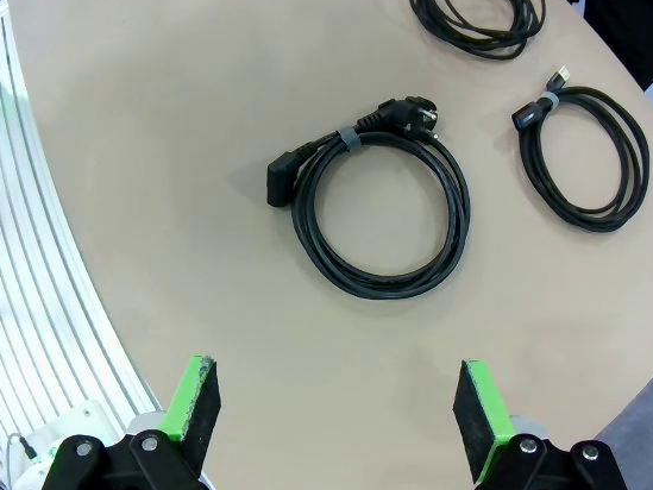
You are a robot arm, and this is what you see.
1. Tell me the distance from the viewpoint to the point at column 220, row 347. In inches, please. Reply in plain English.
The point at column 220, row 347 sits about 13.6 inches away.
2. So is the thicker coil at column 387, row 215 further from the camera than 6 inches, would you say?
yes
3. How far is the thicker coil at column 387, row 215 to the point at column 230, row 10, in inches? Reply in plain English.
roughly 10.8 inches
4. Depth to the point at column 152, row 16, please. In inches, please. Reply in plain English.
Roughly 16.0 inches.
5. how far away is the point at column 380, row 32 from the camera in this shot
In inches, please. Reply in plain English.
15.5 inches.
